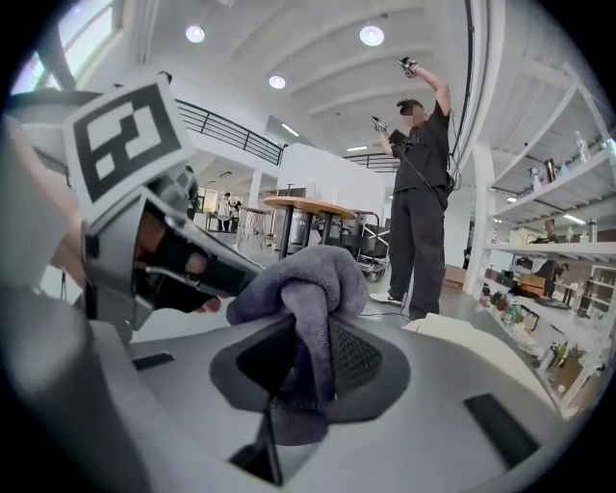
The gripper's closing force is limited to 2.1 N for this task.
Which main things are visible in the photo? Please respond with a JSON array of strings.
["cloth", "gripper", "fiducial marker", "person", "table", "shelves", "bottles", "ceiling lights", "railing"]

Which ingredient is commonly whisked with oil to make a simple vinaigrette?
Vinegar

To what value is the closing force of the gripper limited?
2.1 N

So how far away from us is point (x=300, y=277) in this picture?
Approx. 10.0 centimetres

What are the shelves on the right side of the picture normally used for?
Shelves are normally used for storing and displaying items.

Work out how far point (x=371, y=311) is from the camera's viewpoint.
Approx. 97.0 centimetres

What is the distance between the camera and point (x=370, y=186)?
Approx. 322.3 centimetres

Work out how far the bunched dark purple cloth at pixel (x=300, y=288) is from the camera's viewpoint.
Approx. 9.8 centimetres

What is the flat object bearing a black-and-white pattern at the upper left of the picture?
It is a square fiducial marker printed in black and white.

